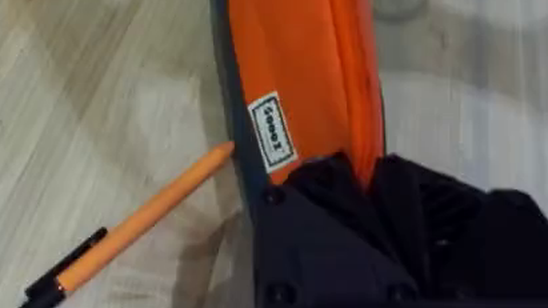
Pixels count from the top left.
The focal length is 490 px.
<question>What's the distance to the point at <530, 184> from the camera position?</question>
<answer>13.3 inches</answer>
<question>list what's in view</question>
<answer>An orange and dark pouch with a white label, an orange and black pen, and the black gripper, on a pale wood-grain surface.</answer>
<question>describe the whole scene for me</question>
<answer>An orange fabric pouch with dark edges and a small white label lies on a pale wood-grain surface, with the black gripper in front of its lower end. An orange pen with a black clip and end lies to its left, one end close to the pouch. The image is a bit blurry.</answer>
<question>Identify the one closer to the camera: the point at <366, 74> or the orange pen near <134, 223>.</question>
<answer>the point at <366, 74></answer>
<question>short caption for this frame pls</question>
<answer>Gripper at an orange pouch beside a pen</answer>
